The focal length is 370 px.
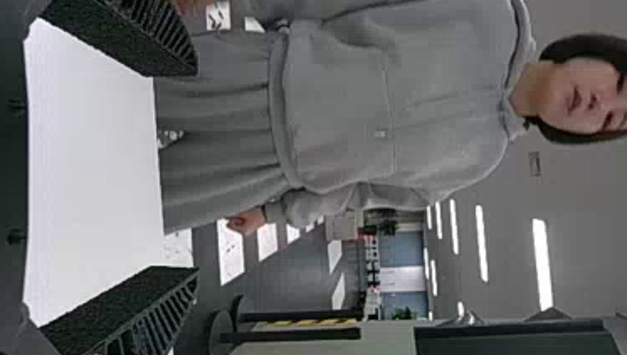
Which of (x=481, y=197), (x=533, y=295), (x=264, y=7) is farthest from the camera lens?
(x=481, y=197)

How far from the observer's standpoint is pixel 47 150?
1.280ft

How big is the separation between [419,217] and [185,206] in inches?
474.77

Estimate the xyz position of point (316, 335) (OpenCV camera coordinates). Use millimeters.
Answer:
(23, 922, 2144)

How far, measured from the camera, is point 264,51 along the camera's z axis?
0.725m

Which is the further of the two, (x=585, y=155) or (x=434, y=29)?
(x=585, y=155)

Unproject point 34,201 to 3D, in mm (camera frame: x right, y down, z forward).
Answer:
(-275, 23, 374)

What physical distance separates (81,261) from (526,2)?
439.3 centimetres

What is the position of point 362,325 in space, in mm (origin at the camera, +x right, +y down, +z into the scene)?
(358, 1077, 2656)

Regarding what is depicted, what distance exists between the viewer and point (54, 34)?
41.1 centimetres

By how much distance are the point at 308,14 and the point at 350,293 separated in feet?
31.259

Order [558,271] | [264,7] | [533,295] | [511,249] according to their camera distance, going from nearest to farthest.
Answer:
1. [264,7]
2. [558,271]
3. [533,295]
4. [511,249]

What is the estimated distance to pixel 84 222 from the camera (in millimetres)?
429

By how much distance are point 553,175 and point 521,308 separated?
6.474ft

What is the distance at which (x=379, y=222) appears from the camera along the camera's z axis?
12345mm

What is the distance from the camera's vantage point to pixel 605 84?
60.6cm

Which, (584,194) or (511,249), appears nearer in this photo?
(584,194)

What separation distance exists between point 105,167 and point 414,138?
518 mm

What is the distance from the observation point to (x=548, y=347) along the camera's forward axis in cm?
131.8

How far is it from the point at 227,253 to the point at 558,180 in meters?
2.943

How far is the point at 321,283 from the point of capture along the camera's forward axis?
5.806m

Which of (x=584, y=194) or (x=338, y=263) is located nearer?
(x=584, y=194)

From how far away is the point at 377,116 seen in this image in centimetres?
68.9
